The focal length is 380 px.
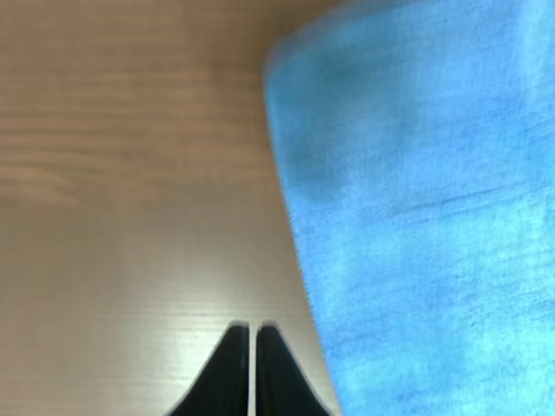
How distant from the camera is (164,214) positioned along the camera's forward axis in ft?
0.754

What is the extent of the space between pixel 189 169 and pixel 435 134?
14.8 centimetres

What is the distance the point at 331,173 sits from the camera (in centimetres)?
22.9

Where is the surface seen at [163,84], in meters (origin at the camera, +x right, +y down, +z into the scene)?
(-0.070, -0.076, 0.226)

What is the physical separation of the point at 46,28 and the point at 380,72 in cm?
20.8

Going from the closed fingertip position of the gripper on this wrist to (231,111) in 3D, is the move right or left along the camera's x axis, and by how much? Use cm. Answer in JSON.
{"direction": "left", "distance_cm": 2.0}

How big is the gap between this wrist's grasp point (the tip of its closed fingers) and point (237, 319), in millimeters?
144

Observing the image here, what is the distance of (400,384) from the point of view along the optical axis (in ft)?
0.772

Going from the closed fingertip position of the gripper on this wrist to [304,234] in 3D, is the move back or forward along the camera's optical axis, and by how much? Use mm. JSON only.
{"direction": "forward", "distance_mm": 136}

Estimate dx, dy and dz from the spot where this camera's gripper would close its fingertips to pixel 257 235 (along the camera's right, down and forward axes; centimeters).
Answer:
(-0.5, -1.7, 13.6)

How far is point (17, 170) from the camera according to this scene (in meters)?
0.228

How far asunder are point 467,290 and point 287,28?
0.191 metres

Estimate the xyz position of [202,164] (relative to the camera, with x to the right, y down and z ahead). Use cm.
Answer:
(-4.6, -2.7, 22.8)

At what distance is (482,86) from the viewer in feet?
0.744

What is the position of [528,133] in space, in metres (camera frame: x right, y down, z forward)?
(0.146, -0.043, 0.228)

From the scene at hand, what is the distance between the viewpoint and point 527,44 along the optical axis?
8.89 inches

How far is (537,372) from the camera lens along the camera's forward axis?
23.6 centimetres

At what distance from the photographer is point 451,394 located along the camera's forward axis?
23.6 centimetres

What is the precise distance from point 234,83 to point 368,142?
88mm

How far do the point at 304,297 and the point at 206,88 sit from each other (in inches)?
5.57

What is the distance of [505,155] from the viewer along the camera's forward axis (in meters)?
0.229

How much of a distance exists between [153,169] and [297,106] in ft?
0.316
